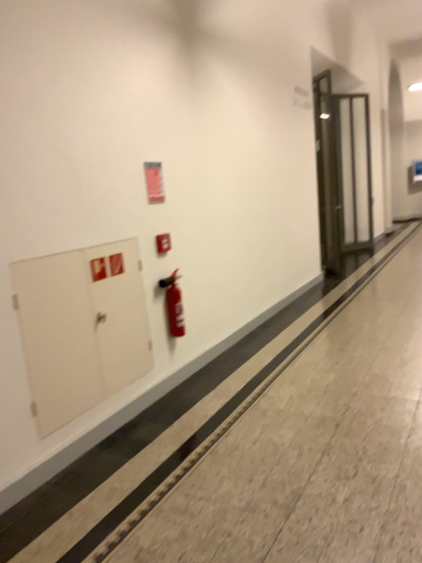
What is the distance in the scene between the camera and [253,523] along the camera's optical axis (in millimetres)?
2167

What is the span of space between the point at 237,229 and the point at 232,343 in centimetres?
112

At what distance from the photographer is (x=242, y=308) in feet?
16.2

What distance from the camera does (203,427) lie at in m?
3.08

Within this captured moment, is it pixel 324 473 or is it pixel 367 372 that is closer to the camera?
pixel 324 473

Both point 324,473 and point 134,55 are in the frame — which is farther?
point 134,55

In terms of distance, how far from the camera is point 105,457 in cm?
287

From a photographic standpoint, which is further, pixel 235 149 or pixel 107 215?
pixel 235 149

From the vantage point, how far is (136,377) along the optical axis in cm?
352

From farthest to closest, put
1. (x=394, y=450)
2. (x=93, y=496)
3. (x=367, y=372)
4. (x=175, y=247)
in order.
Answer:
(x=175, y=247)
(x=367, y=372)
(x=394, y=450)
(x=93, y=496)

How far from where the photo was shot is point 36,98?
2670 mm

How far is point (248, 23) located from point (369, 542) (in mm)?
4712

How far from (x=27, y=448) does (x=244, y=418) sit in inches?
51.3

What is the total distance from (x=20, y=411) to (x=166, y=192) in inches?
77.0

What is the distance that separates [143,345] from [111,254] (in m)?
0.75

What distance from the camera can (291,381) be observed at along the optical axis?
366 cm

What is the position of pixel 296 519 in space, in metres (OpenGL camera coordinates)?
(0.38, -1.05, -2.18)

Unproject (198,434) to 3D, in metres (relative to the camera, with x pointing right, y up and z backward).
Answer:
(-0.08, -0.93, -2.99)

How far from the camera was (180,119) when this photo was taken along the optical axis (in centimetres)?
398

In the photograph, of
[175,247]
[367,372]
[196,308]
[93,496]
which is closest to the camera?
[93,496]

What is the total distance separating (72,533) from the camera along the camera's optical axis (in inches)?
87.5

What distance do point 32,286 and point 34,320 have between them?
0.19m

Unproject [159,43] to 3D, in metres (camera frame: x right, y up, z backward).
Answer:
(-0.39, 1.79, -3.69)
